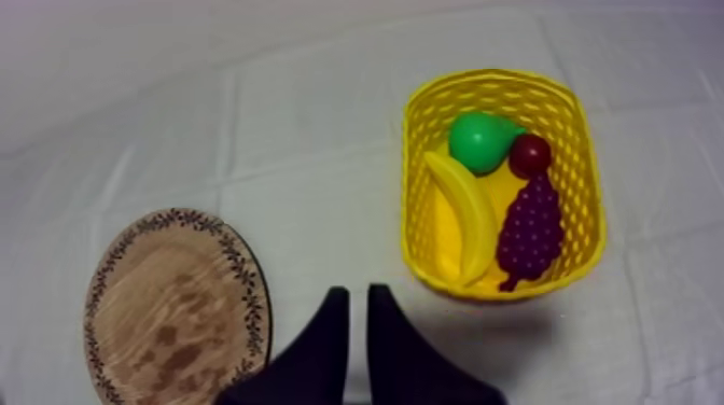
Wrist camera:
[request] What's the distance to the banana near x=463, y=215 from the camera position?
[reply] Roughly 43.5 cm from the viewpoint.
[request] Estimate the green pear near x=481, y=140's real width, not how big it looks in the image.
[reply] Roughly 6.8 cm.
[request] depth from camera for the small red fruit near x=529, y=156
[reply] About 42.4 cm from the camera.
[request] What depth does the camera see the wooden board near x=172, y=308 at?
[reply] Approximately 46.9 cm.
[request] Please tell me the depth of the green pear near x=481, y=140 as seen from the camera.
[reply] About 42.1 cm.
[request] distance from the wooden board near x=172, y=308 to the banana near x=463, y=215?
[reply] About 36.6 cm apart.
